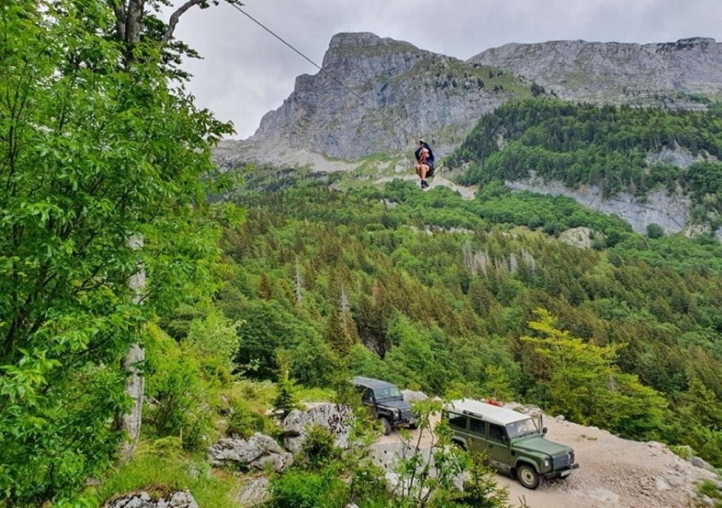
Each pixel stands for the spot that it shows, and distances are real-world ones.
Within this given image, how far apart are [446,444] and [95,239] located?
722 centimetres

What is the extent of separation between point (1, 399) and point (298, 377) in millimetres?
27236

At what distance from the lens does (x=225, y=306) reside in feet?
113

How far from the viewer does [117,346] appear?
417 cm

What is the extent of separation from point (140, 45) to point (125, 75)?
1.15m

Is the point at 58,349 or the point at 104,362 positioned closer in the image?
the point at 58,349

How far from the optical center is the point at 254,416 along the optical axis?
1220 cm

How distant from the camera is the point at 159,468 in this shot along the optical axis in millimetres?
7117

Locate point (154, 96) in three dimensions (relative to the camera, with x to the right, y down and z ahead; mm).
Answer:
(-2599, -1975, 5074)

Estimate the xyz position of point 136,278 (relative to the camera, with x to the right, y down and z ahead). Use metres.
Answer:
(-4.27, 0.47, 7.68)

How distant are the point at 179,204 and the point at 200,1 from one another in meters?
7.37

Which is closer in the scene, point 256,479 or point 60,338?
point 60,338

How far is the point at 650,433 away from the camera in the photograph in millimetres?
26625

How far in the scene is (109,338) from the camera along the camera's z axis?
4.21 m

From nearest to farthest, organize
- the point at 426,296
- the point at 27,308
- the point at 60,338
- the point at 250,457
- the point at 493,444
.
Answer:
the point at 60,338 < the point at 27,308 < the point at 250,457 < the point at 493,444 < the point at 426,296

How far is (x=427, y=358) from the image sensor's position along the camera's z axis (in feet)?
126

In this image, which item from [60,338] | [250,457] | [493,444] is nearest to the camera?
[60,338]

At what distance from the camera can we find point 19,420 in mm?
3314

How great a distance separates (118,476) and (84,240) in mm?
4461

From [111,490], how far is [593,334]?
62903mm

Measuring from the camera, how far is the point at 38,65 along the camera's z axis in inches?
160

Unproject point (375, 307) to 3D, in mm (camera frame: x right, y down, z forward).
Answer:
(2009, 7164, 54250)

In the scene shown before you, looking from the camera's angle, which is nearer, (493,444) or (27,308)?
(27,308)
